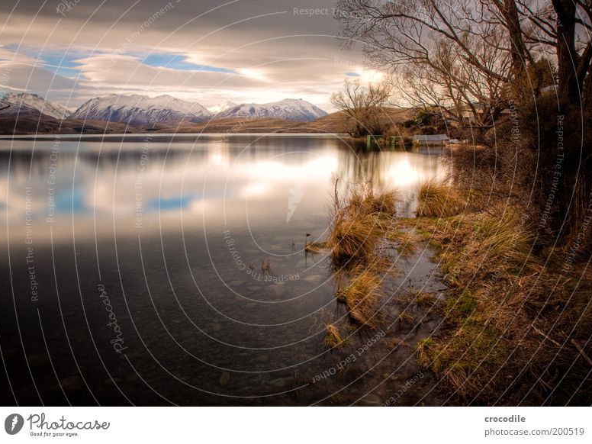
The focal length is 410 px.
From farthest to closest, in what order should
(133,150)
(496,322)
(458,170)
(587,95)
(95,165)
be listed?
(133,150) > (95,165) > (458,170) > (587,95) > (496,322)

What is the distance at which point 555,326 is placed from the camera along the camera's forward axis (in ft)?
19.2

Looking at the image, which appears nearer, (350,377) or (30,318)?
(350,377)

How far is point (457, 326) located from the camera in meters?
6.79

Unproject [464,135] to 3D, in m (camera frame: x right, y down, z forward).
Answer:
(5.03, -2.59, 12.18)

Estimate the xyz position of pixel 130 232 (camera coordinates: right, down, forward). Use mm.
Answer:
(-4956, 307, 12114)

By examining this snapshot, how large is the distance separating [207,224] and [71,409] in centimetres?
867

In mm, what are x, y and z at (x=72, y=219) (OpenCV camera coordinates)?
(-7296, -88, 13253)

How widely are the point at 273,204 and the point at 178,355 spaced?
10996 millimetres

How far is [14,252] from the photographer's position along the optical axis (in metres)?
10.00

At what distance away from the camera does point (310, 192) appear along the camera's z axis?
19.3 metres

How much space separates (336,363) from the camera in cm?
592

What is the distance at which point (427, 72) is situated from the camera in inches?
549

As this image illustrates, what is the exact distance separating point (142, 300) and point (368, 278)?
446 cm

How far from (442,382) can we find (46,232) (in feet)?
37.1

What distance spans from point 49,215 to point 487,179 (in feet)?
45.1

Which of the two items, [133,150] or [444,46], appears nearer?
[444,46]

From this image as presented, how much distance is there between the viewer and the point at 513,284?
23.7ft

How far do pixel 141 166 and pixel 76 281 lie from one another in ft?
72.4

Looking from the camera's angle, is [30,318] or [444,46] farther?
[444,46]

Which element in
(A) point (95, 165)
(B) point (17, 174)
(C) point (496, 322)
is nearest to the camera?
(C) point (496, 322)

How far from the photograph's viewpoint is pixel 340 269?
967 cm

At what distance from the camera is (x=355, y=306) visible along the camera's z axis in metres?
7.44
